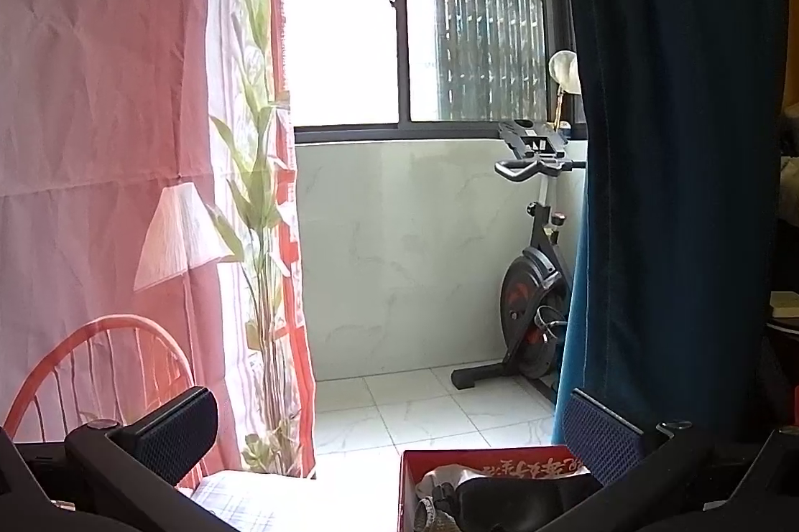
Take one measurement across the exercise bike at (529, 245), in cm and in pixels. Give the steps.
Real size ≈ 101.8 cm
Edges: (504, 375), (552, 127)
Apparent size = √((552 - 504)² + (375 - 127)²) = 253 px
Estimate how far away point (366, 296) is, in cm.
225.3
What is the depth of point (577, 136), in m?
2.191
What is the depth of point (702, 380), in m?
0.630
